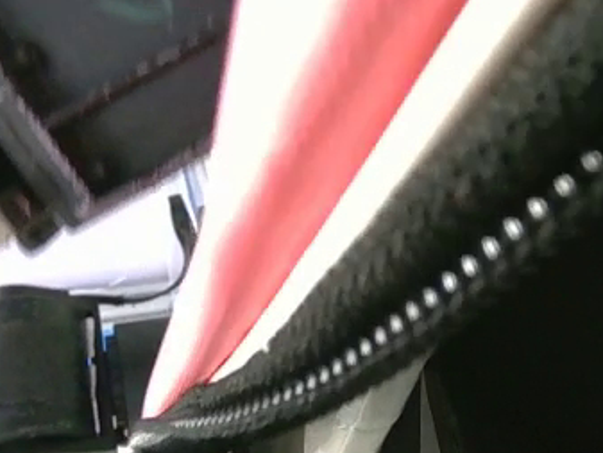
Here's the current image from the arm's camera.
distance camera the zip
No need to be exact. about 9 cm
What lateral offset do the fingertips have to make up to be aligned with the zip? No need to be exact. left 2 cm
